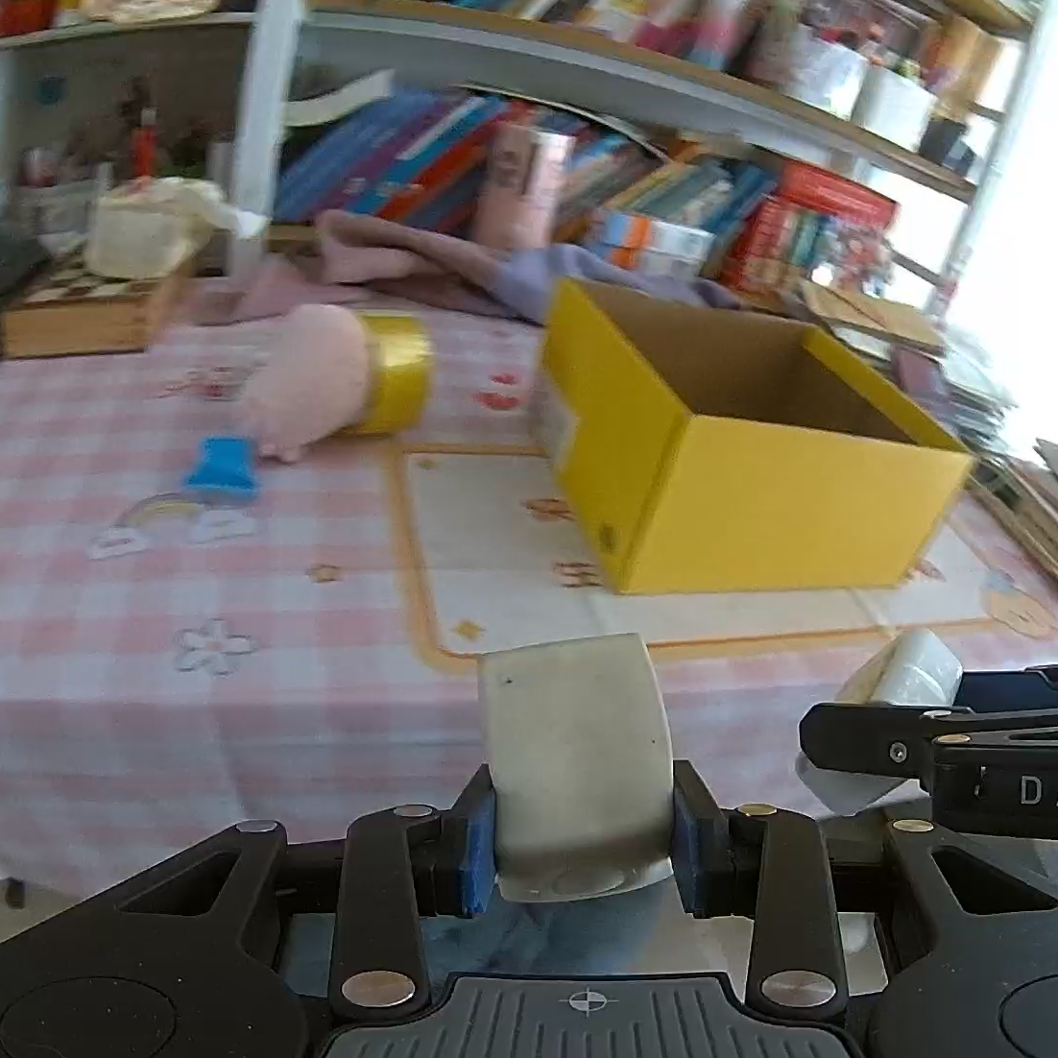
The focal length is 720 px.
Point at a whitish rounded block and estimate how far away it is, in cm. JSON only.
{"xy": [576, 758], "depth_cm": 13.9}
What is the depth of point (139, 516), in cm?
35.5
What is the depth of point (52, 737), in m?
0.262
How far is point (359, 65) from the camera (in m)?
0.731
